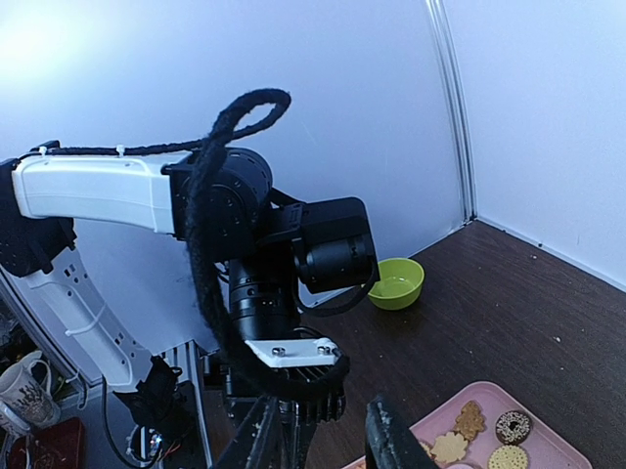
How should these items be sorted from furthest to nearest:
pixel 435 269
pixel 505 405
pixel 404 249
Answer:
pixel 404 249 → pixel 435 269 → pixel 505 405

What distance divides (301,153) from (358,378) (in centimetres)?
39.6

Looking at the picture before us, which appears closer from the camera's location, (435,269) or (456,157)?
(435,269)

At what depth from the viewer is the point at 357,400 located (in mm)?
430

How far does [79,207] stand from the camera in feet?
0.751

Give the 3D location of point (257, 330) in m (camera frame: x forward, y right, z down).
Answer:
(0.229, -0.043, 0.071)

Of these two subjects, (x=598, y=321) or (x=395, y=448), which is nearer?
(x=395, y=448)

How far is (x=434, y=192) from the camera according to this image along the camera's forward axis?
2.423 ft

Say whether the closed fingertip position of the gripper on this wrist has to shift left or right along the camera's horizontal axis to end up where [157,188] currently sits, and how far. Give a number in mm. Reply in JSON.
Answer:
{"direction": "left", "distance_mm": 115}

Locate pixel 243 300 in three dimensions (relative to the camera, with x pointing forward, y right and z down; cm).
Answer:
(24.4, -5.7, 5.2)

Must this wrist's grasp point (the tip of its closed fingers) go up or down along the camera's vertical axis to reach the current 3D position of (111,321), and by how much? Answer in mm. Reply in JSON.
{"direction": "down", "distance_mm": 56}

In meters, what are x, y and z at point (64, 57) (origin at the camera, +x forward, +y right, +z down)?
(0.377, -0.414, -0.285)

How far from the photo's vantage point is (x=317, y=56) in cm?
53.9

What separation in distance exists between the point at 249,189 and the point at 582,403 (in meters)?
0.466

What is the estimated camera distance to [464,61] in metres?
0.600

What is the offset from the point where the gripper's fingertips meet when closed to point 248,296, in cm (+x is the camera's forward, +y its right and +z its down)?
(15.2, -5.4, -0.6)

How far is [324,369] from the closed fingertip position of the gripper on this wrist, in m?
0.064

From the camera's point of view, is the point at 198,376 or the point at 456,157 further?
the point at 456,157

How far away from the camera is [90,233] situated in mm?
499

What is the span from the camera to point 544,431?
282 millimetres

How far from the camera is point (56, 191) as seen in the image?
222 mm

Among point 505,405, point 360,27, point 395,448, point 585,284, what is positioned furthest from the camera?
point 360,27

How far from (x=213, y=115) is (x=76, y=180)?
0.332 metres

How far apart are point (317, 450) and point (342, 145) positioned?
0.518m

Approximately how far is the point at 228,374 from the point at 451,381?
0.343m

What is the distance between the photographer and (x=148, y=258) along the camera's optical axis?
1.833ft

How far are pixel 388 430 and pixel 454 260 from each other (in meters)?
0.626
